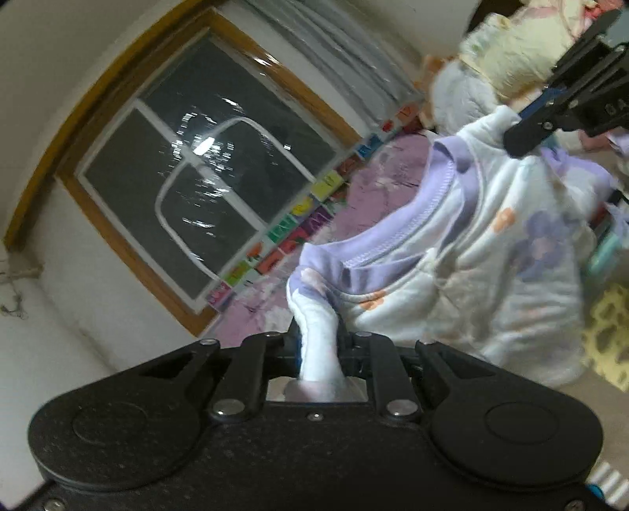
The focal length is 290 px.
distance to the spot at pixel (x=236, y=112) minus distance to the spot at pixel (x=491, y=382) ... 1.51 metres
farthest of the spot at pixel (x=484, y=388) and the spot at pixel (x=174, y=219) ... the spot at pixel (x=174, y=219)
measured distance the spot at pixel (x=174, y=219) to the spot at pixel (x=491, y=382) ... 1.87 metres
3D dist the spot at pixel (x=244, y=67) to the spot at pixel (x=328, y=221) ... 1.12 metres
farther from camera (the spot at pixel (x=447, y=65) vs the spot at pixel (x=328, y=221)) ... the spot at pixel (x=328, y=221)
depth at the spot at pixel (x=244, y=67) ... 1.52 metres
